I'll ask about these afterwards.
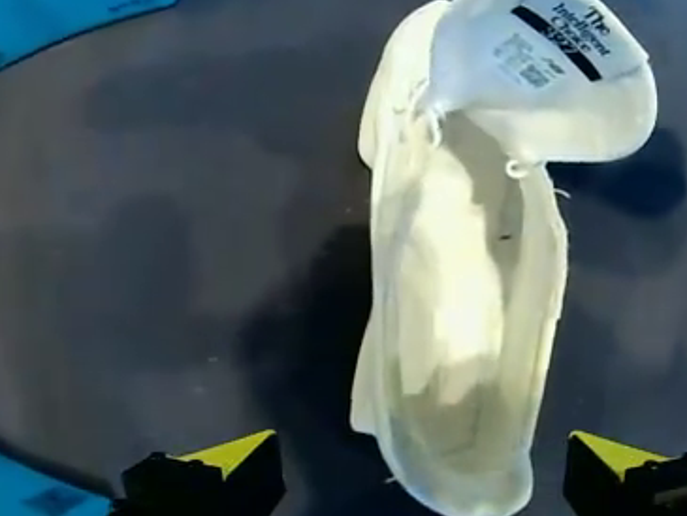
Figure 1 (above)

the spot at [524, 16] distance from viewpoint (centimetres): 9.4
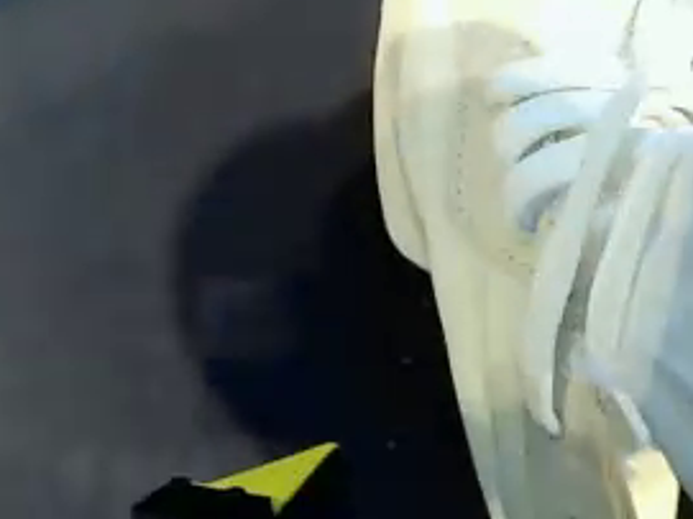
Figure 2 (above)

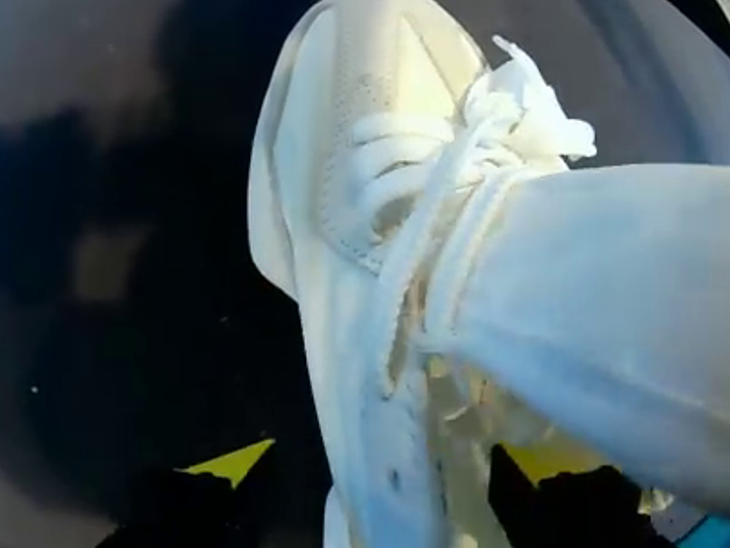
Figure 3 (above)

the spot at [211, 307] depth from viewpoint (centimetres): 14.4
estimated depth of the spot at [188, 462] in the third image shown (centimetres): 13.5
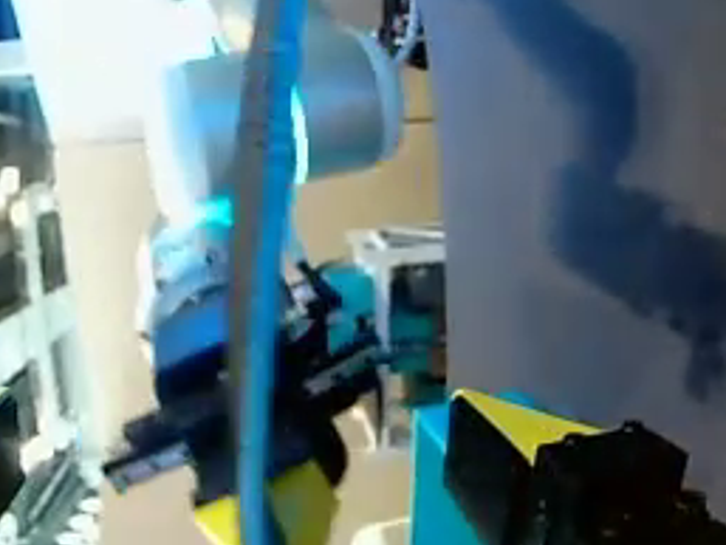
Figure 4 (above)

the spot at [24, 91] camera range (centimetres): 567.7
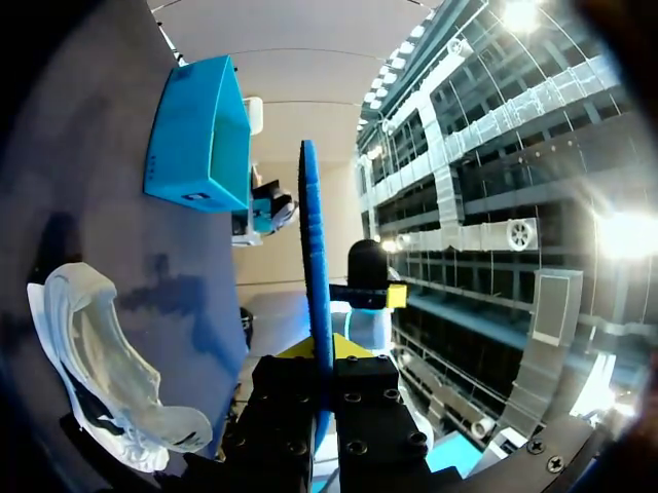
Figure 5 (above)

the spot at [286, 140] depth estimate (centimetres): 235.7
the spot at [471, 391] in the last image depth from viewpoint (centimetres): 332.6
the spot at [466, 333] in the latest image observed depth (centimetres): 383.5
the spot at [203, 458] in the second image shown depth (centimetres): 18.1
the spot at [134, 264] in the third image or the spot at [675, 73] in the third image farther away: spot at [675, 73] in the third image
